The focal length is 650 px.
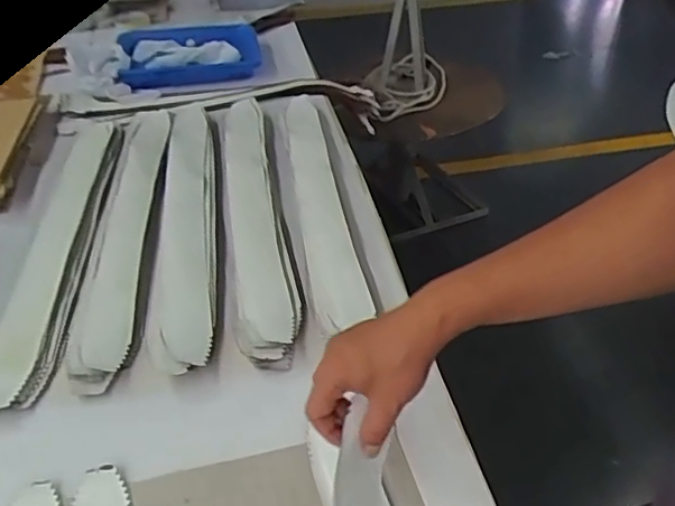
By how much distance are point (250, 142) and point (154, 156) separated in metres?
0.143

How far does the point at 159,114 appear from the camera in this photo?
1.063 m

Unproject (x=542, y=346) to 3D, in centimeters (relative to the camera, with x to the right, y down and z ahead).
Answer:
(16.3, 7.5, 51.7)

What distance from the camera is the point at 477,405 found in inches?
21.15

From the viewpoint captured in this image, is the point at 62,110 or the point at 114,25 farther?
the point at 114,25

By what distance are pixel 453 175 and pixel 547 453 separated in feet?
5.683

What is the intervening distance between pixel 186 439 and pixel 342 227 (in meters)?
0.315

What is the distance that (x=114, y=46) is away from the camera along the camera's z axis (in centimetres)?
118.4

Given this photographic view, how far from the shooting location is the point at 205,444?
590 millimetres

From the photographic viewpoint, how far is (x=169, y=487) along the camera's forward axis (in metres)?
0.563

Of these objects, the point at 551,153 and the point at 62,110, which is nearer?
the point at 62,110

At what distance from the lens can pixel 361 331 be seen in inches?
19.64

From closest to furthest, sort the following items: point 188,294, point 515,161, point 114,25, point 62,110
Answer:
point 188,294
point 62,110
point 114,25
point 515,161

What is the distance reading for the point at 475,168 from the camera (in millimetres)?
2248

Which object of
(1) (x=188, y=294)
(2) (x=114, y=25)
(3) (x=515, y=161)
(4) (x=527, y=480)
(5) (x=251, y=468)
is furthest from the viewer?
(3) (x=515, y=161)

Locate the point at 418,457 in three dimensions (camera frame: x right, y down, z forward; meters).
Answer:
(0.068, 0.171, 0.542)

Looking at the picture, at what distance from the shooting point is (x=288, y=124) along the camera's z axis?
105.1 centimetres

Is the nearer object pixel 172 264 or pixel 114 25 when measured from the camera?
pixel 172 264

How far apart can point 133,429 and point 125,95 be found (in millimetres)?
687

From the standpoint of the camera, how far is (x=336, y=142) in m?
1.020

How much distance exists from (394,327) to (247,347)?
23.3 centimetres

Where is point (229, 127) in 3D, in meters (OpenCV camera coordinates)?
(-0.155, -0.181, 0.929)

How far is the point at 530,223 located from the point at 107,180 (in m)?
1.583
